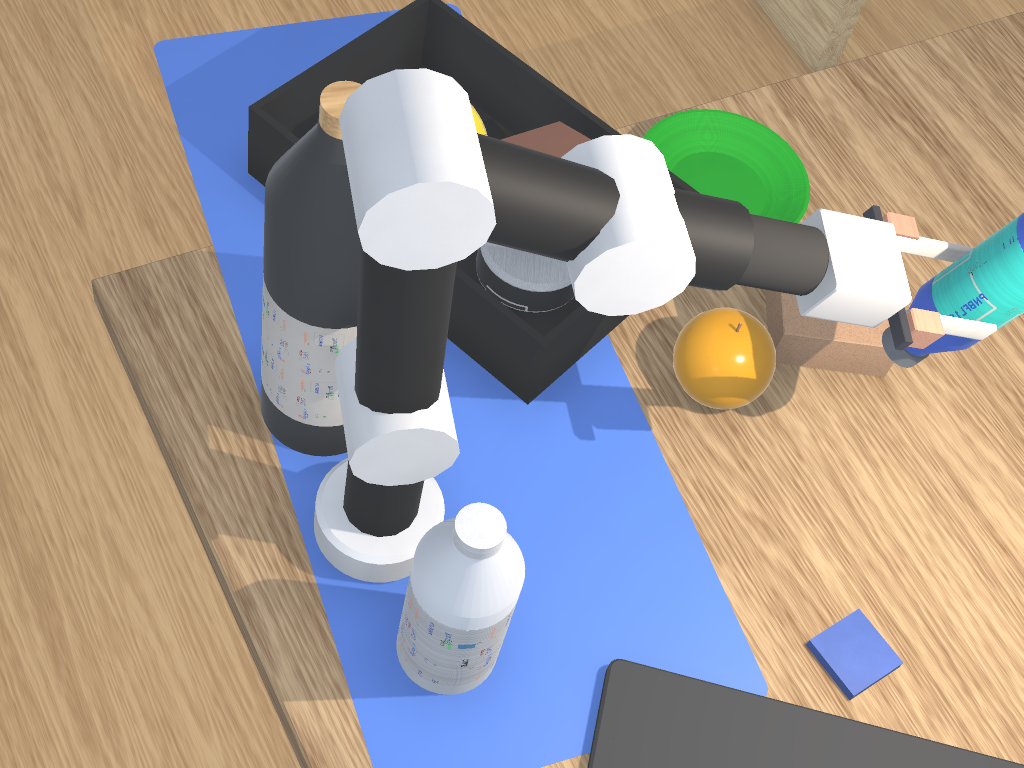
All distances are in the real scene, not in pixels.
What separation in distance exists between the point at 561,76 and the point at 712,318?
1282 mm

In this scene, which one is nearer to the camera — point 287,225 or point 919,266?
point 287,225

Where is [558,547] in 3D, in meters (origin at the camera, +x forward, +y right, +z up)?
(1.048, 0.033, -0.114)

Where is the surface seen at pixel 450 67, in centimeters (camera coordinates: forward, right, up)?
(126.2, -5.2, 26.7)

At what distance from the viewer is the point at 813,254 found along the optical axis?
0.840 m

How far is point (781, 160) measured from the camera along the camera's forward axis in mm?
1268

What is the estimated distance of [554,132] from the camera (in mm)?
1162

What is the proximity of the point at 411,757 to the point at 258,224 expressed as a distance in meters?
0.442

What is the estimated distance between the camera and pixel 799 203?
1239mm

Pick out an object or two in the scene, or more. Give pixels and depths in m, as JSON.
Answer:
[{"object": "bottle", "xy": [972, 292], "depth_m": 0.897}, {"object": "tile", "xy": [854, 654], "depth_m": 1.027}]

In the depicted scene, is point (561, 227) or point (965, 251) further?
point (965, 251)

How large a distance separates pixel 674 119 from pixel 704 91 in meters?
1.102

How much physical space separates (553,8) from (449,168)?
5.814 ft

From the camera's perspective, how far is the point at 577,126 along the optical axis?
119.5cm

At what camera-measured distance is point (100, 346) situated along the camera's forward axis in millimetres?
1910

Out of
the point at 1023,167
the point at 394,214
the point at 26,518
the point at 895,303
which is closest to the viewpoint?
the point at 394,214

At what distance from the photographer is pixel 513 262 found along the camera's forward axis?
113.4 centimetres

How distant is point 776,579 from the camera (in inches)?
41.73
